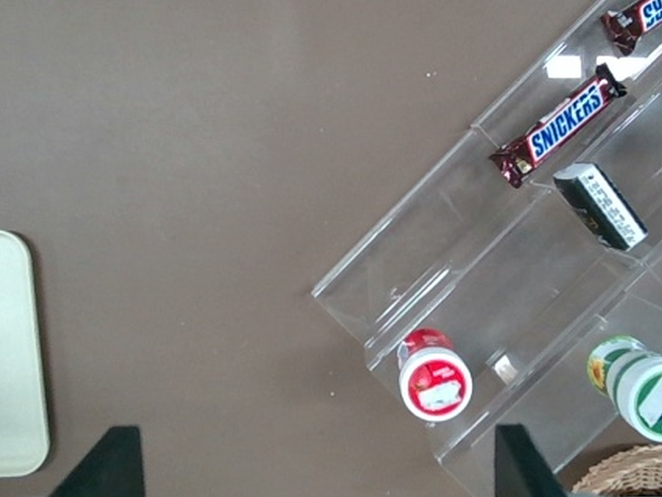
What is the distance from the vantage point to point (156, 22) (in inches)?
23.82

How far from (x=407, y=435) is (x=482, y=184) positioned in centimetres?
26.9

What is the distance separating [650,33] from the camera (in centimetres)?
56.6

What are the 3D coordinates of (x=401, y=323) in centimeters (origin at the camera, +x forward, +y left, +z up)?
(62.3, -7.1, -7.5)

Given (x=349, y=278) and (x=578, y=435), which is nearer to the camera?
(x=578, y=435)

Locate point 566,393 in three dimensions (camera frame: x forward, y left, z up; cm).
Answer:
(54.1, -20.7, -12.7)

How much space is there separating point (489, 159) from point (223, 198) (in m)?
0.265

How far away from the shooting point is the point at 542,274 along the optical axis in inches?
24.17

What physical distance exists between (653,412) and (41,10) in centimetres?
62.8

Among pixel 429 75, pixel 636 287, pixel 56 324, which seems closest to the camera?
pixel 636 287

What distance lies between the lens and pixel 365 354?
2.072 feet

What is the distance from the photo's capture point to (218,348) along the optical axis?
64.4cm

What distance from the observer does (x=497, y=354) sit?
2.025 ft

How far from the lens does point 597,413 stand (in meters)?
0.539

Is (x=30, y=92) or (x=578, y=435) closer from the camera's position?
(x=578, y=435)

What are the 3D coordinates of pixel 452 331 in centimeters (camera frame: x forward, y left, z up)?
(62.2, -12.3, -8.3)

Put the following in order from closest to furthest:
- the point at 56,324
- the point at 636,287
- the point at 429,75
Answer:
the point at 636,287, the point at 429,75, the point at 56,324

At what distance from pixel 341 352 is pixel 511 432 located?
0.512 meters

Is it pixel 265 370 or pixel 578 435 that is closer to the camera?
pixel 578 435

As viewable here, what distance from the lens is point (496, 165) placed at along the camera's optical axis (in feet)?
1.897

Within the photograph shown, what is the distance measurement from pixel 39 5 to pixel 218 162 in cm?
22.8

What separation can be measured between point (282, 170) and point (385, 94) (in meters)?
0.127

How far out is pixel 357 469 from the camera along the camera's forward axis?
25.68 inches
